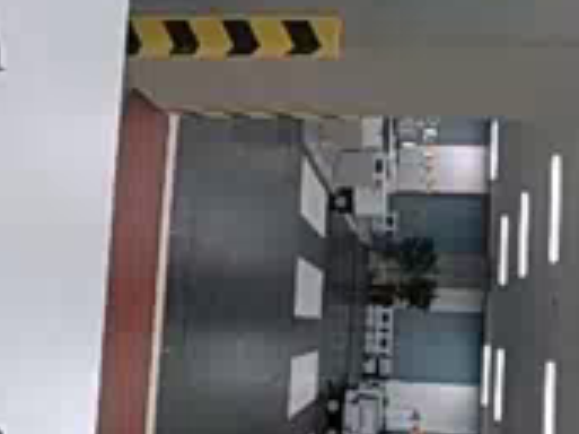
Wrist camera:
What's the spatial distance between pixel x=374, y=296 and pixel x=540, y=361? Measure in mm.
3531 mm

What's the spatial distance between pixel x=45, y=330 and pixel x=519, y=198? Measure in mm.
10990 mm

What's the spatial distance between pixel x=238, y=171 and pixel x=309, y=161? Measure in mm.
2817 mm

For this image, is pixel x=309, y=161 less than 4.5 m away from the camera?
Nope

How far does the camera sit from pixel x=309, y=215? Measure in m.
7.422 m

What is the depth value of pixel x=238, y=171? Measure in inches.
178.0 in

